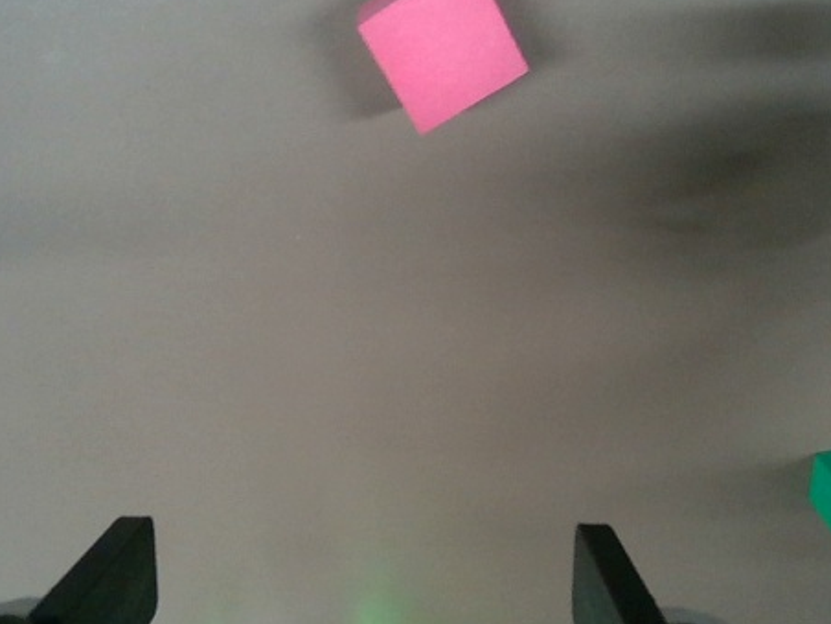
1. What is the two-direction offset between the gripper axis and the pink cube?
I'd say 2.1 centimeters to the right and 16.7 centimeters up.
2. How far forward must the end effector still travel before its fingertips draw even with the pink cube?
Roughly 17.6 centimeters.
